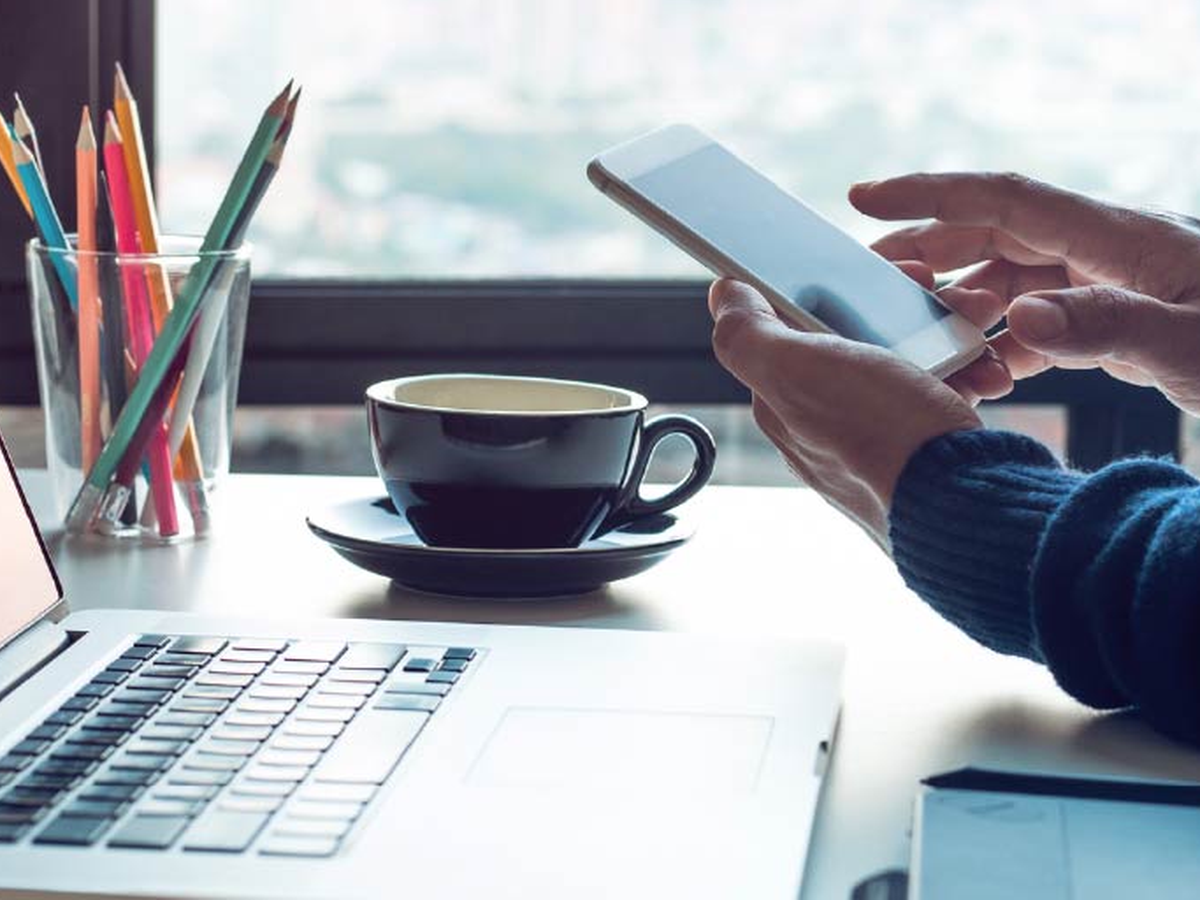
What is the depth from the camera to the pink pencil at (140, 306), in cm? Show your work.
Edges: (132, 101), (147, 523)
Real size parallel to the image plane ≈ 19.0 cm
Apparent size = sqrt((147 - 132)^2 + (523 - 101)^2) = 422 px
Focal length ≈ 2040 px
Distance from the camera = focal length * real size / apparent size = 2040 * 19.0 / 422 = 91.8 cm
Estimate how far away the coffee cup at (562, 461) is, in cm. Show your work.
Edges: (374, 461), (716, 461)
Real size parallel to the image plane ≈ 13.6 cm
Apparent size = 716 - 374 = 342 px
Distance from the camera = focal length * real size / apparent size = 2040 * 13.6 / 342 = 81.1 cm
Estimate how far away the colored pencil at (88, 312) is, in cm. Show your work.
Edges: (88, 107), (93, 463)
Real size parallel to the image plane ≈ 15.9 cm
Apparent size = sqrt((93 - 88)^2 + (463 - 107)^2) = 356 px
Distance from the camera = focal length * real size / apparent size = 2040 * 15.9 / 356 = 91.1 cm
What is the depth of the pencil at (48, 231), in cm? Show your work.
Edges: (13, 130), (77, 300)
Real size parallel to the image plane ≈ 8.1 cm
Apparent size = sqrt((77 - 13)^2 + (300 - 130)^2) = 182 px
Distance from the camera = focal length * real size / apparent size = 2040 * 8.1 / 182 = 90.8 cm
